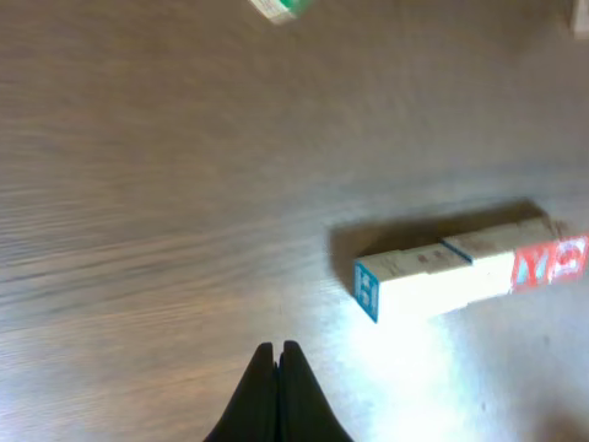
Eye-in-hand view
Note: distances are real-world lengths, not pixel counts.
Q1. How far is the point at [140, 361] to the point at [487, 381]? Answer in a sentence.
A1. The segment joining the point at [140, 361] and the point at [487, 381] has a length of 0.272 meters.

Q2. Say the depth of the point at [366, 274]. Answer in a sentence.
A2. The point at [366, 274] is at a depth of 0.234 meters.

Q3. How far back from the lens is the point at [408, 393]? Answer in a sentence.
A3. The point at [408, 393] appears at a camera distance of 0.303 meters.

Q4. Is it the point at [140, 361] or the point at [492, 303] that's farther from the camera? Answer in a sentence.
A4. Depth comparison of the point at [140, 361] and the point at [492, 303]: the farther is the point at [492, 303].

